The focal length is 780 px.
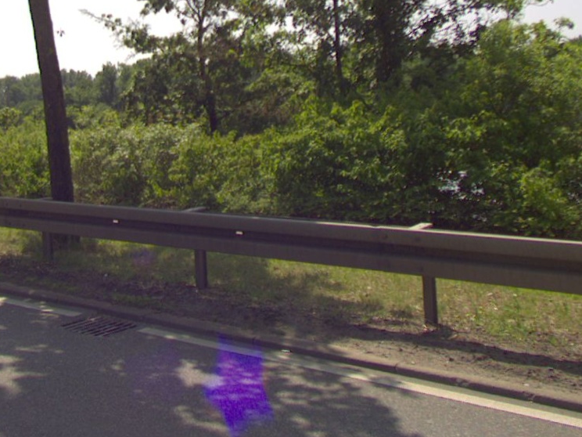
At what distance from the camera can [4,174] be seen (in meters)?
14.1

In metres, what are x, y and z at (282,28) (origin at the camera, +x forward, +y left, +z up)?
(12.91, 0.13, 3.03)

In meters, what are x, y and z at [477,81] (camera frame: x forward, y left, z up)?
(11.87, -2.59, 1.94)

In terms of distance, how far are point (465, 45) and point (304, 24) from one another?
259 cm

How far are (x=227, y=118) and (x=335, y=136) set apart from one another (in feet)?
34.1

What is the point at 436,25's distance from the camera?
12.4m

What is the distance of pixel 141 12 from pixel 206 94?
2794 mm

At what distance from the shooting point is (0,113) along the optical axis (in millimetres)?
23499

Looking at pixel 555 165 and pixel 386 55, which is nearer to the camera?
pixel 555 165

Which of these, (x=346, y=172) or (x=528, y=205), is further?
(x=346, y=172)

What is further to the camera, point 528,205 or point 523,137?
point 523,137

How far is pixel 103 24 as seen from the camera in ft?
62.4

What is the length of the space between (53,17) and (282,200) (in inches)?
153

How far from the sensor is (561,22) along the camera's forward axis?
11.9 meters

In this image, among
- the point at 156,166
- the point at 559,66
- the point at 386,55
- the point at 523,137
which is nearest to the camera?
the point at 559,66

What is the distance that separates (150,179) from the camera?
39.8 feet

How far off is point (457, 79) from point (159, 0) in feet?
30.1

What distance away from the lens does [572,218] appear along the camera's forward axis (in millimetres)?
8917

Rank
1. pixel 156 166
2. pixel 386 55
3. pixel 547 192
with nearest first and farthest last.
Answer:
pixel 547 192 < pixel 386 55 < pixel 156 166

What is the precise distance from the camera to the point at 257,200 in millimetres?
11003

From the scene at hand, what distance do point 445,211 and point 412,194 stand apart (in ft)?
1.33

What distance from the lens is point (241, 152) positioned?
37.9 ft

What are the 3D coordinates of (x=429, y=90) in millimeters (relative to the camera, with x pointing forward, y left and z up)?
(12450, -2048, 1910)
